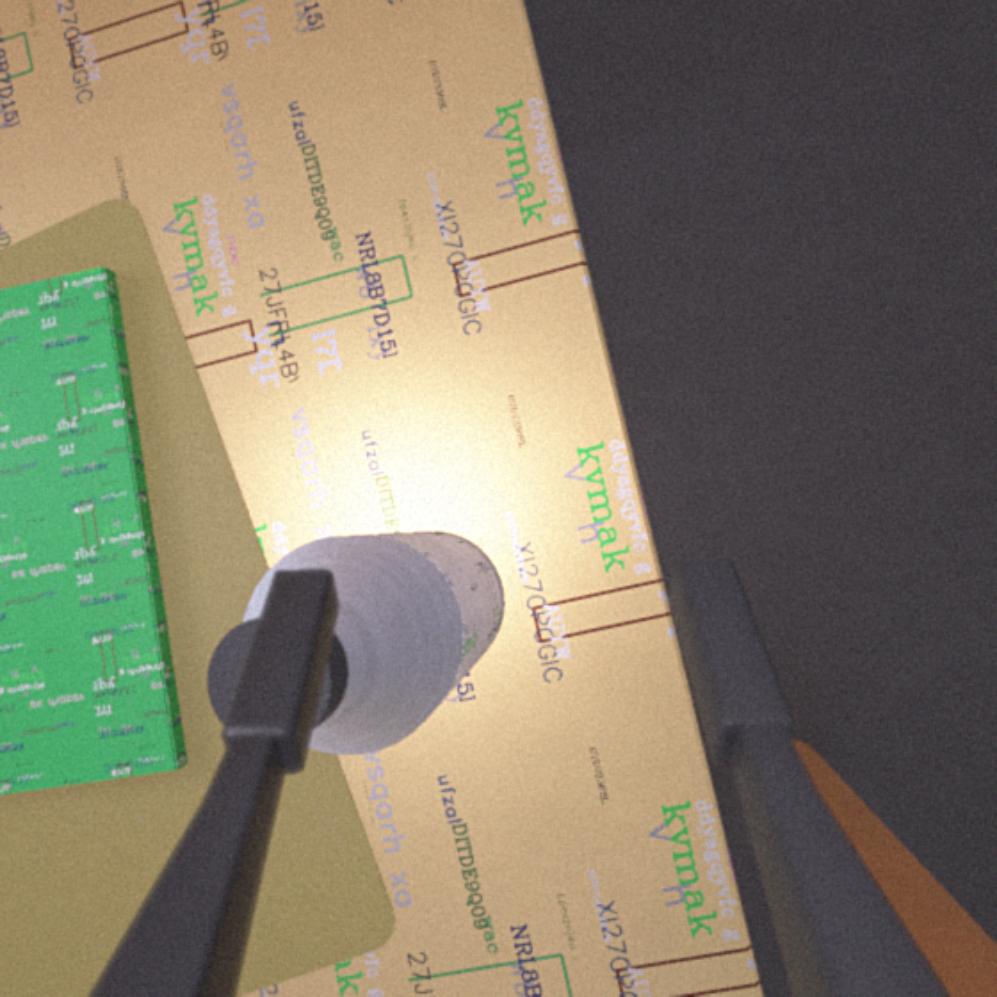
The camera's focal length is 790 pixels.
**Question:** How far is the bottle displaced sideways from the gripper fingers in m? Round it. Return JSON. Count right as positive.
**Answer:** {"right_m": -0.03}

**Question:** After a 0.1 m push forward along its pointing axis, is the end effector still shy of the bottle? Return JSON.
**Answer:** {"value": false}

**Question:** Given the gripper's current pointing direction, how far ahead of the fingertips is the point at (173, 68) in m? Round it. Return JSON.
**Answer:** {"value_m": 0.35}

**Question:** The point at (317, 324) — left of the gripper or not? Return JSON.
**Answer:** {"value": true}

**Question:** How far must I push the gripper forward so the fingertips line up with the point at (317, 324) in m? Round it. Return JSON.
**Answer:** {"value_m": 0.27}

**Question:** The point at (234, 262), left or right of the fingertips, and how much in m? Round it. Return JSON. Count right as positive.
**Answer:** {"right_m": -0.13}

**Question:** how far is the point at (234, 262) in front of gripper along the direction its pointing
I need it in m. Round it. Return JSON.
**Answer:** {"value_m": 0.29}

